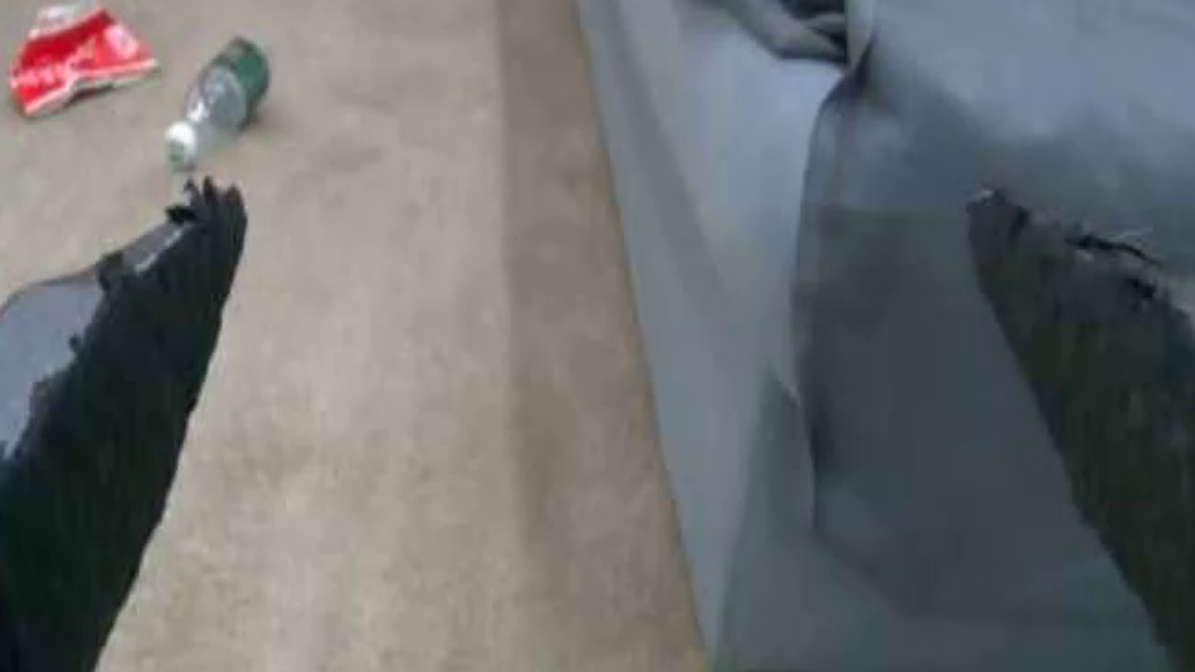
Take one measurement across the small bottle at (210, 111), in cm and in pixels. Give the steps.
Real size ≈ 14.7 cm
Edge pixels: (170, 158), (263, 52)
Size in the image = √((263 - 170)² + (158 - 52)²) = 141 px
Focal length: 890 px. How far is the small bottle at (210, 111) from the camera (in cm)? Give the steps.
Distance from the camera = focal length × real size / size in the image = 890 × 14.7 / 141 = 92.8 cm
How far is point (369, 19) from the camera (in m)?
1.302
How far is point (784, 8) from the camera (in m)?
0.447
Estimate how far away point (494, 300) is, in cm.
82.1
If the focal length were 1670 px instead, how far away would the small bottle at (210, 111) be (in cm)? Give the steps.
Distance from the camera = focal length × real size / size in the image = 1670 × 14.7 / 141 = 174.1 cm
